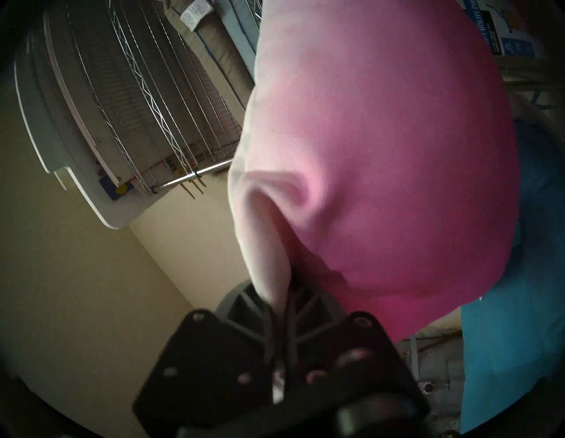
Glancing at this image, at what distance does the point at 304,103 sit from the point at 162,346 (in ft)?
8.348

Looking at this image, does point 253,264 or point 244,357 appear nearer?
point 244,357

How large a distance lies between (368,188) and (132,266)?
7.507 ft

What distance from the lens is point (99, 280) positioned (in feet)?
5.065

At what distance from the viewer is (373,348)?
6.2 centimetres

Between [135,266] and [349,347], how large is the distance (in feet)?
7.525

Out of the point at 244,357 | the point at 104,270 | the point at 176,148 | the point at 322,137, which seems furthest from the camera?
the point at 104,270

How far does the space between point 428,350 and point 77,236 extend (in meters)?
2.761

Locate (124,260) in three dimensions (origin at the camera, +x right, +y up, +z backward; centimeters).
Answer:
(-140.8, -38.6, -177.2)

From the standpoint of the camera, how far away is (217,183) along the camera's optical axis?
4.374 feet

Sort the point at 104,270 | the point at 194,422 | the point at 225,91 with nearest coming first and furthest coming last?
the point at 194,422, the point at 225,91, the point at 104,270

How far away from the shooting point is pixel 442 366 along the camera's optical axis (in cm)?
115.5

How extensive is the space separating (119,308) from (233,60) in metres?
2.081

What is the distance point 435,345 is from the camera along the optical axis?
133.4 cm

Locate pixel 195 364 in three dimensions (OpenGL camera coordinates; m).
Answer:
(-0.024, -0.042, -0.056)

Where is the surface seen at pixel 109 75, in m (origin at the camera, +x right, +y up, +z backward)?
(-0.639, 0.529, -0.646)

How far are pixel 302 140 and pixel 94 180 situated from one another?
0.880m

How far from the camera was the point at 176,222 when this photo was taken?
1649 mm

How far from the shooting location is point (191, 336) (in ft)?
0.217

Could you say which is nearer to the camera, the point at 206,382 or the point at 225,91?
the point at 206,382

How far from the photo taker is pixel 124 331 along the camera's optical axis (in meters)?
1.631

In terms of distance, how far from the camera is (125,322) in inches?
65.51

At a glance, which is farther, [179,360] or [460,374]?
[460,374]
